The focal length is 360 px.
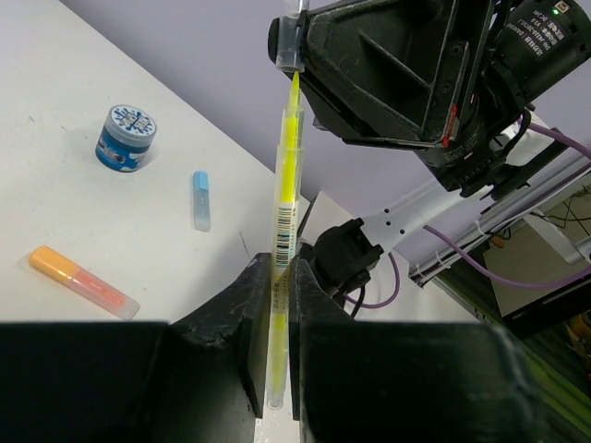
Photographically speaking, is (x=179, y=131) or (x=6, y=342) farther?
(x=179, y=131)

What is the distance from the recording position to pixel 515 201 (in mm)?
695

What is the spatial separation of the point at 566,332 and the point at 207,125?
14.532ft

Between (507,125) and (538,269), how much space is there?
3390mm

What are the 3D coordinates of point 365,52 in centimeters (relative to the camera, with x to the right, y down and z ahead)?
(2.8, -6.9, 14.3)

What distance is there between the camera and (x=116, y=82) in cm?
63.4

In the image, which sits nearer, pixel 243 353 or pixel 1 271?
pixel 243 353

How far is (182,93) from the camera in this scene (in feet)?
2.516

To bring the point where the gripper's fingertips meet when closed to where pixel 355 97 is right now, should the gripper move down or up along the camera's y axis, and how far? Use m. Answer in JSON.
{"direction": "up", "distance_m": 0.066}

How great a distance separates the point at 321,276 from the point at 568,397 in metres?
3.475

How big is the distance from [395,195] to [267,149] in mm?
292

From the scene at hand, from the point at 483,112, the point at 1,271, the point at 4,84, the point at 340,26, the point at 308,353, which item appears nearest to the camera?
the point at 308,353

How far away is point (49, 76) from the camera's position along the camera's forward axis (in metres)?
0.548

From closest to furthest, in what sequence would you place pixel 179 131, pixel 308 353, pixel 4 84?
pixel 308 353
pixel 4 84
pixel 179 131

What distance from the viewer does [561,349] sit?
3.408m

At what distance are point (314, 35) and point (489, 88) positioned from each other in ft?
0.577

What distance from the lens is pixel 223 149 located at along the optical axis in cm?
70.6

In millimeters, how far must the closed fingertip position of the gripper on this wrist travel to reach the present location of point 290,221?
23

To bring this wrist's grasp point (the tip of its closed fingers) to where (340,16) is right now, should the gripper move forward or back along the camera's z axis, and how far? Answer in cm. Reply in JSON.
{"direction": "back", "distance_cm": 2.4}

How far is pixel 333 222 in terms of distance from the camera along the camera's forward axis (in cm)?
76.2

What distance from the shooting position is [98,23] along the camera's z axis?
0.732 metres

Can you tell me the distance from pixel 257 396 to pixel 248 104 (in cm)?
72.5

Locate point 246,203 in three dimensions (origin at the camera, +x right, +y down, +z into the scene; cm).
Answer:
(-8.7, -3.8, 64.1)

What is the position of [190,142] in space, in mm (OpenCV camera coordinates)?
(-190, -149, 655)

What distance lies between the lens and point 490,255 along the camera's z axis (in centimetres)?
351.2

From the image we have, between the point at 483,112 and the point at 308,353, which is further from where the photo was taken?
the point at 483,112

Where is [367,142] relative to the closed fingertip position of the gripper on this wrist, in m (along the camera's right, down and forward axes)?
(0.045, -0.061, 0.047)
